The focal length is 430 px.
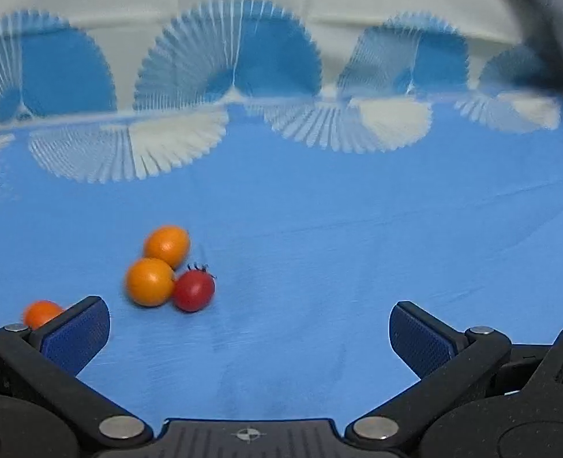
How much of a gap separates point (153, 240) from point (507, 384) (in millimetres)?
296

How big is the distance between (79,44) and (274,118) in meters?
0.28

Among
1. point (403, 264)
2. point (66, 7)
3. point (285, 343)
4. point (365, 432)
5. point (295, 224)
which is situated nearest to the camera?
point (365, 432)

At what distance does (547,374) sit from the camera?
6.9 cm

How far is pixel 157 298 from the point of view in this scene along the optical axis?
30.9 cm

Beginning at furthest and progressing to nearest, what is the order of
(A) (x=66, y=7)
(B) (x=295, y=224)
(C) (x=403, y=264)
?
(A) (x=66, y=7) → (B) (x=295, y=224) → (C) (x=403, y=264)

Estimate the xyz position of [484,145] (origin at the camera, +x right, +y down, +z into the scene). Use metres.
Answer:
(0.275, -0.107, 0.528)

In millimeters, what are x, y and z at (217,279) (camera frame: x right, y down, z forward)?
(-50, 40, 338)

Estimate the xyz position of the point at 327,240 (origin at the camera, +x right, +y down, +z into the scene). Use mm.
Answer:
(41, 10, 381)

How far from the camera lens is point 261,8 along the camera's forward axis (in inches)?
20.69

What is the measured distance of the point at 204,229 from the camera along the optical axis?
38.4 cm

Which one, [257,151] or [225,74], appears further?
[225,74]

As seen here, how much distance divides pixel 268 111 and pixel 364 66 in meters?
0.17

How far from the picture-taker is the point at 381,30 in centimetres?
58.6

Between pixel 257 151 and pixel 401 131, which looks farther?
pixel 401 131

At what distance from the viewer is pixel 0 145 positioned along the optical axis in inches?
18.43

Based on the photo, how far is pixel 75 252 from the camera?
1.143 ft

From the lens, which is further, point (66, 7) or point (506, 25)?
point (506, 25)

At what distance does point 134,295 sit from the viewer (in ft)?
1.01

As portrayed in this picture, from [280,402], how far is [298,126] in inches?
14.36

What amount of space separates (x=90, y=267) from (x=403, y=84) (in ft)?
1.77

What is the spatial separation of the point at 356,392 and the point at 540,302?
0.624 feet

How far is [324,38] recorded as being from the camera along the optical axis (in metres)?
0.57
